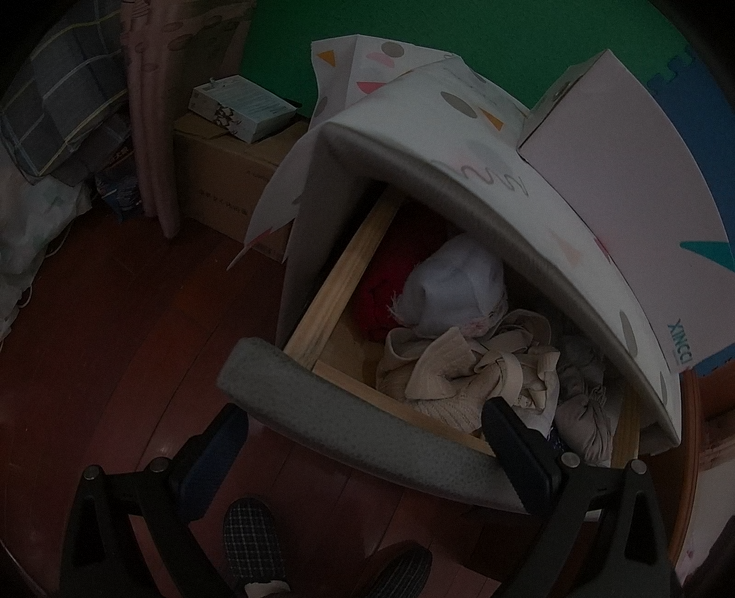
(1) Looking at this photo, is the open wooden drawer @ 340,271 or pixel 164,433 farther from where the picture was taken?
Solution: pixel 164,433
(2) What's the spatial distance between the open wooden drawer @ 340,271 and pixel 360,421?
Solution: 8 cm
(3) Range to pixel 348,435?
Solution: 9 cm
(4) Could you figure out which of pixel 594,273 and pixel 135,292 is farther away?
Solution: pixel 135,292
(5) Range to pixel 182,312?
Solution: 46 cm
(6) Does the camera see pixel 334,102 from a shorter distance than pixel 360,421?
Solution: nope
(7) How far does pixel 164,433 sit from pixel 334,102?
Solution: 57 cm
